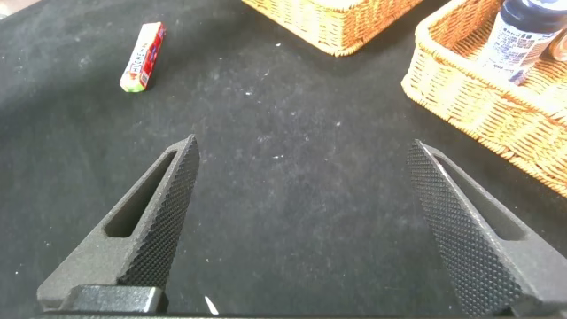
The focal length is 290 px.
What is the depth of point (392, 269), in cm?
22.4
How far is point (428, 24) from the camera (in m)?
0.265
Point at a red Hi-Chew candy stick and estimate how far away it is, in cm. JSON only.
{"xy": [138, 70], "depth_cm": 37.5}
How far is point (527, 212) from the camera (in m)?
0.232
